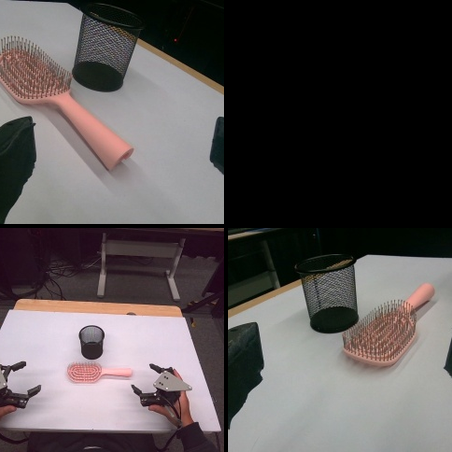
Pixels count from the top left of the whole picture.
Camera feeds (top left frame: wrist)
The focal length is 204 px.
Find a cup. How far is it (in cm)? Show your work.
Pixel: (106, 44)
Endpoints: (77, 44), (133, 51)
Apparent size = √((133 − 77)² + (51 − 44)²) = 56 px
Physical size ≈ 7.7 cm
Distance = focal length × physical size ÷ apparent size = 204 × 7.7 ÷ 56 = 28.1 cm
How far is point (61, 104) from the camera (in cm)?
22.4
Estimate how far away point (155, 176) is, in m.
0.20
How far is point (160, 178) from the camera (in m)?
0.20
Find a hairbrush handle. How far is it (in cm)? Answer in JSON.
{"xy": [94, 128], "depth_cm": 19.8}
